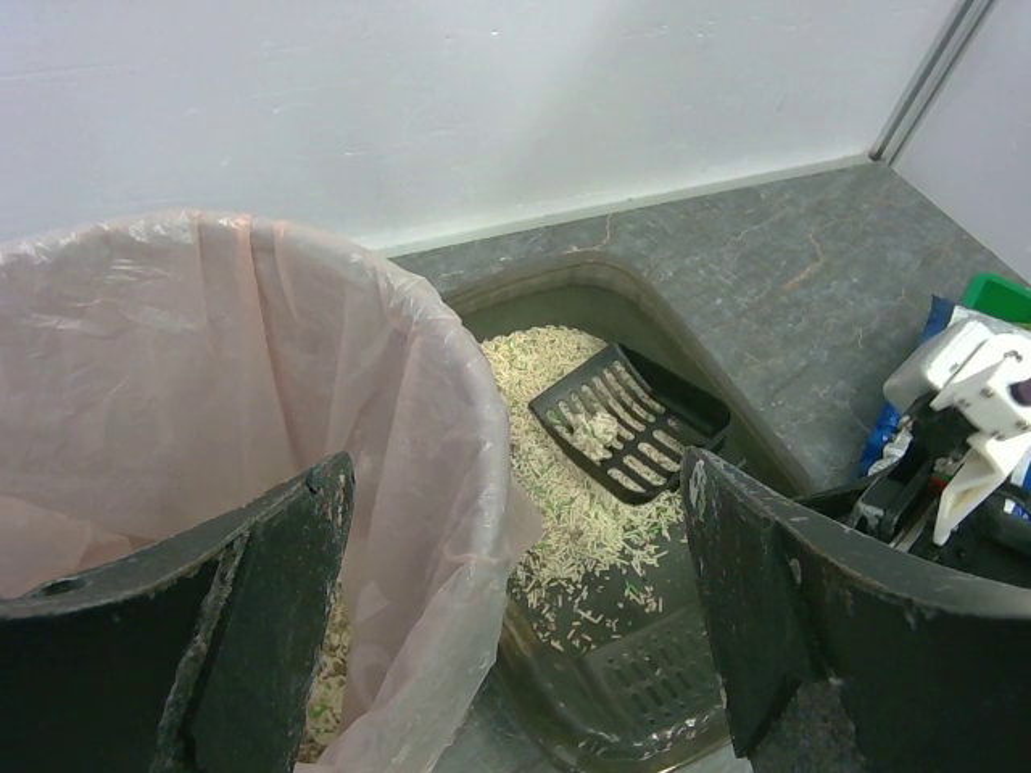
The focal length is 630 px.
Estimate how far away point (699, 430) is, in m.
0.45
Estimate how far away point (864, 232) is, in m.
0.74
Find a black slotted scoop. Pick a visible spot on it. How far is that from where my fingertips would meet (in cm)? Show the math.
Where the fingertips would meet: pixel (515, 471), depth ≈ 14.9 cm
Black slotted scoop: pixel (632, 450), depth ≈ 43.4 cm
Ahead = object depth − fingertip depth = 43.4 − 14.9 = 28.5 cm
Right of the fingertips ≈ 7.6 cm
Down from the fingertips ≈ 2.3 cm
Total distance = √(ahead² + right² + down²) = √(28.5² + 7.6² + 2.3²) = 29.6 cm
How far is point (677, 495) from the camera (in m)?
0.51
